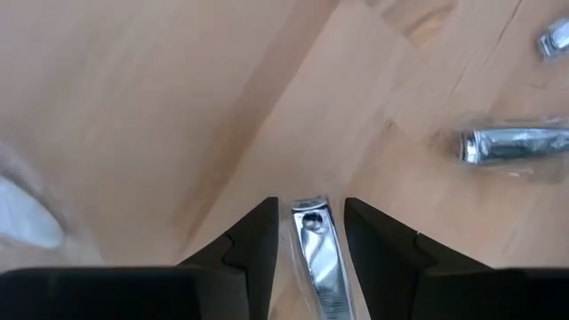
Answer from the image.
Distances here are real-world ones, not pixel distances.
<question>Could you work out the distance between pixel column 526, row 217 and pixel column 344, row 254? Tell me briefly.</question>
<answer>Best guess: 110 mm.</answer>
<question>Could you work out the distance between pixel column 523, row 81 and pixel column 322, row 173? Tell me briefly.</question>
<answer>Best guess: 118 mm.</answer>
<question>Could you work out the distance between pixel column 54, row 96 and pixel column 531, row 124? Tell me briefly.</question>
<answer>Best guess: 215 mm.</answer>
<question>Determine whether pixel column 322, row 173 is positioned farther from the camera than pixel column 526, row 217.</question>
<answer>No.</answer>
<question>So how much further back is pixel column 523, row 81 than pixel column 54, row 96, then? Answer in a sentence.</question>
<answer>It's 48 mm farther away.</answer>
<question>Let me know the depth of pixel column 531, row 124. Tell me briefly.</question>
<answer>150 mm or so.</answer>
